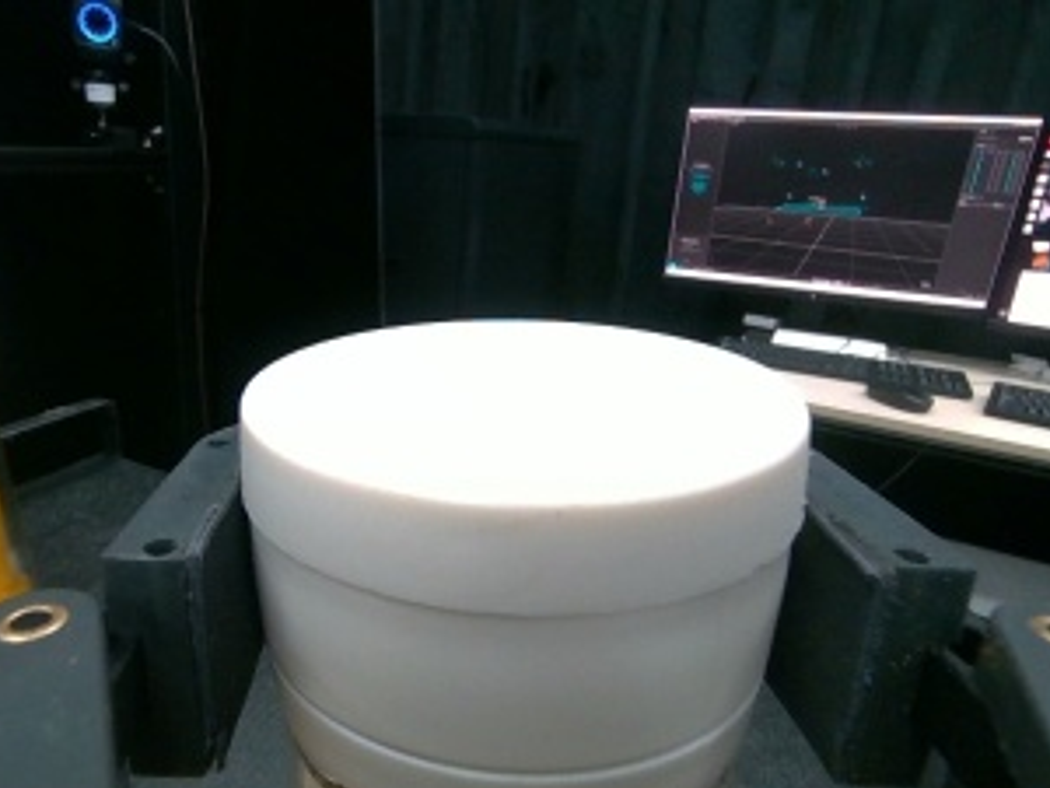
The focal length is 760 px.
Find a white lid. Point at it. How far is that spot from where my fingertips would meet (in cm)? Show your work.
Where the fingertips would meet: pixel (489, 478), depth ~ 11.2 cm
White lid: pixel (519, 467), depth ~ 6.1 cm
Forward = object depth - fingertip depth = 6.1 - 11.2 = -5.1 cm
Right of the fingertips ~ -0.2 cm
Down from the fingertips ~ -0.5 cm
Straight-line distance = sqrt(forward**2 + right**2 + down**2) = sqrt((-5.1)**2 + (-0.2)**2 + (-0.5)**2) = 5.1 cm
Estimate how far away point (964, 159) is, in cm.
160.3
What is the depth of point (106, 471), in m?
0.377
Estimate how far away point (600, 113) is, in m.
2.203
